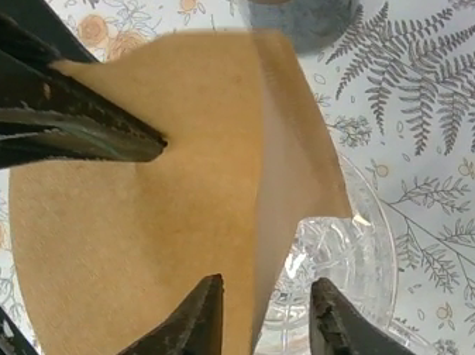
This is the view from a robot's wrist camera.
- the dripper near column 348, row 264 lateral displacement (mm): right by 59
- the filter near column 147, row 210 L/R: left
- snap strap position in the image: not in frame
